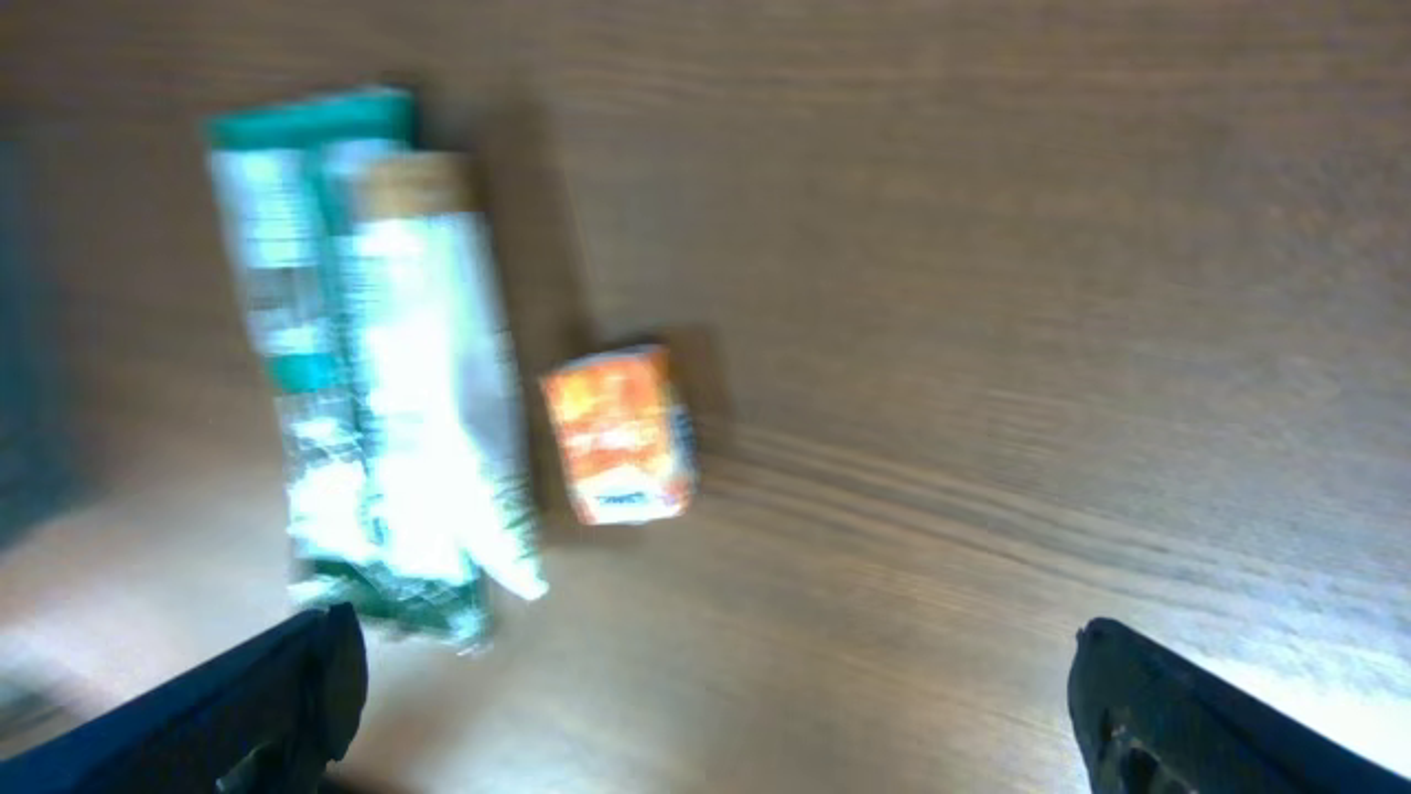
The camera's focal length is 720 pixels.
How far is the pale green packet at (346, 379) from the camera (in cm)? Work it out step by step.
Actual span ≈ 30.9 cm
Endpoints: (306, 100), (382, 619)
Span in pixels = √((382 - 306)² + (619 - 100)²) = 525 px
Depth = focal length · actual span / span in pixels = 720 · 30.9 / 525 = 42.4 cm
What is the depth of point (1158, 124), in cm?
23.3
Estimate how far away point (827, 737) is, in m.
0.345
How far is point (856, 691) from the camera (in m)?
0.332
